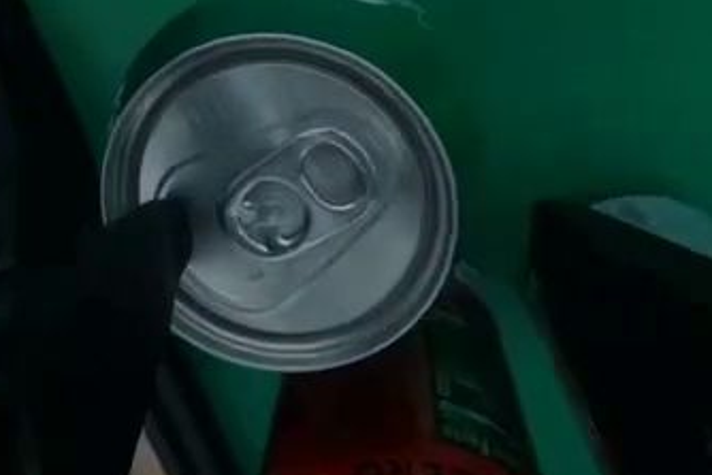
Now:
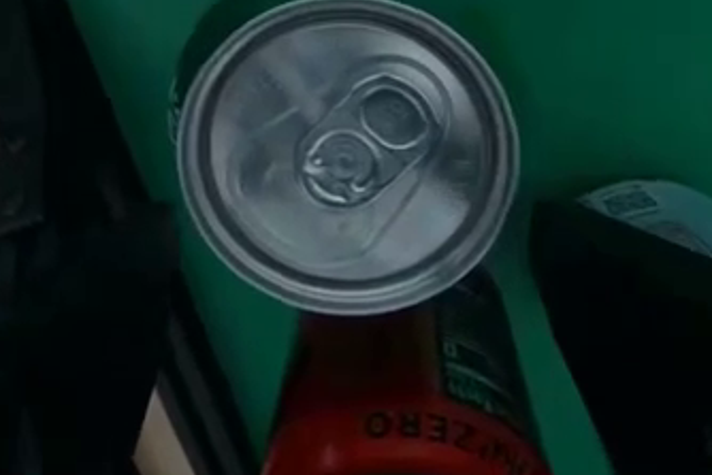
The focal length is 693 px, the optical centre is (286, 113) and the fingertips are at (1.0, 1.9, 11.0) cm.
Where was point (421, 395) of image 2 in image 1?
[412, 441]
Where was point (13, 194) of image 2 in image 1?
out of view
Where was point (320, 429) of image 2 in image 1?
out of view
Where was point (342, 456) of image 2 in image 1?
out of view
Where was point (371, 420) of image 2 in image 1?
[362, 470]
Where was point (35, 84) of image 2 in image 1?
[6, 122]
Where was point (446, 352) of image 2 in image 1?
[440, 391]
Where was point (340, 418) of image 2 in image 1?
[328, 469]
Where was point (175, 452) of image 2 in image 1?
out of view
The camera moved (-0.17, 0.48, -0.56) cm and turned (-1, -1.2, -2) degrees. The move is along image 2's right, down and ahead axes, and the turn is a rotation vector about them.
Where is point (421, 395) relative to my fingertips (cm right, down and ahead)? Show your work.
Same point in image 1: (412, 441)
Lens distortion: small
Without the rotation = (412, 441) rotated by (1, 1.2, 2) degrees = (415, 432)
Disparity in y = 432 − 395 = 37 px
Pixels from centre = 432 − 113 = 319 px
Depth = (focal length × move down − pixels from centre × move ahead) ÷ disparity = (693 × 0.48 − 319 × (-0.56)) ÷ 37 = (332.64 − (-178.64)) ÷ 37 = 511.28 ÷ 37 = 13.8 cm
Right of the camera = (x − centre x) × depth ÷ focal length = (421 − 286) × 13.8 ÷ 693 = 2.7 cm
Down from the camera = (y − centre y) × depth ÷ focal length = (395 − 113) × 13.8 ÷ 693 = 5.6 cm
Offset = (right, down, depth) − fingertips = (2.7, 5.6, 13.8) − (1.0, 1.9, 11.0) = (1.7, 3.7, 2.8) cm
Would the fingertips close on that exact spot? no
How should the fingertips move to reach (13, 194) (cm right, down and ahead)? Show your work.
Same point in image 1: out of view, so can't triangulate
Depth ≈ 19.4 cm
Right of the camera = (x − centre x) × depth ÷ focal length = (13 − 286) × 19.4 ÷ 693 = -7.6 cm
Down from the camera = (y − centre y) × depth ÷ focal length = (194 − 113) × 19.4 ÷ 693 = 2.3 cm
Offset = (right, down, depth) − fingertips = (-7.6, 2.3, 19.4) − (1.0, 1.9, 11.0) = (-8.6, 0.4, 8.4) cm
Would the fingertips close on that exact spot? no
